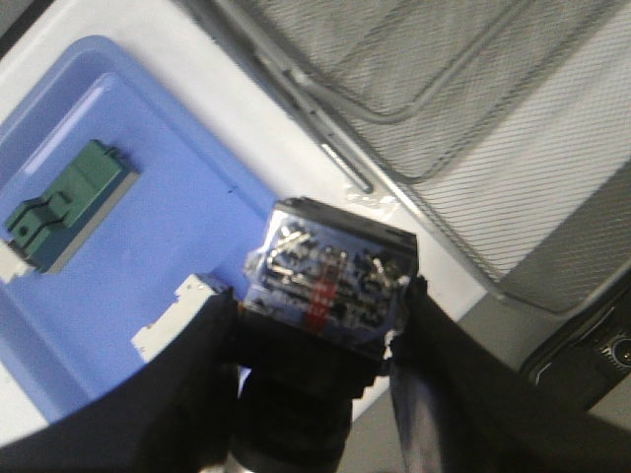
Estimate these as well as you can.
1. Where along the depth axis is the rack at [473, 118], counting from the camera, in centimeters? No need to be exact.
Roughly 39 centimeters.
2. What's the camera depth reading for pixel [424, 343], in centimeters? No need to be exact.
Roughly 9 centimeters.
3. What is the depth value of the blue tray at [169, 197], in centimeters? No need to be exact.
Roughly 43 centimeters.
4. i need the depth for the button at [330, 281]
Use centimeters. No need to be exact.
Roughly 10 centimeters.
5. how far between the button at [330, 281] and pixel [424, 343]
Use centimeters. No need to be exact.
Roughly 2 centimeters.
